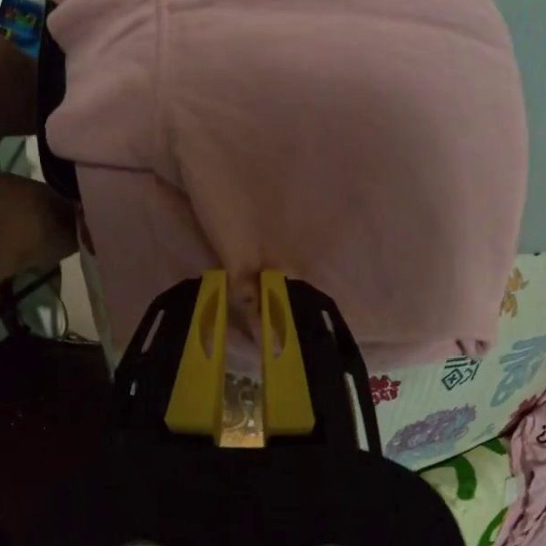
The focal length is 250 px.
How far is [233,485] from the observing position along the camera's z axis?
0.041 meters

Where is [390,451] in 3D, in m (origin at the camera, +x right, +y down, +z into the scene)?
(0.168, 0.239, 0.278)

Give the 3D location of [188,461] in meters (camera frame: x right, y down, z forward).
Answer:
(-0.017, 0.041, 0.044)

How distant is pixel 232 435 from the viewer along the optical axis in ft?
0.843

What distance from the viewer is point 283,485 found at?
0.042 meters

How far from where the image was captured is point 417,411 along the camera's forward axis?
251 millimetres

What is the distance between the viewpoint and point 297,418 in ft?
0.198

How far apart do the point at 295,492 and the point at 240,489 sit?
0.037 feet

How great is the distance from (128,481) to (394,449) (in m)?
0.369

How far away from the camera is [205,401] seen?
0.202 ft

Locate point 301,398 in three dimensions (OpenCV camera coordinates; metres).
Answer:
(0.009, 0.034, 0.065)

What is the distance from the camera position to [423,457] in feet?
0.984

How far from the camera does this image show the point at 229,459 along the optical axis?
46mm

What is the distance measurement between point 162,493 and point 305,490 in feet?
0.097

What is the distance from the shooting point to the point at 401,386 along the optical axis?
0.237 m
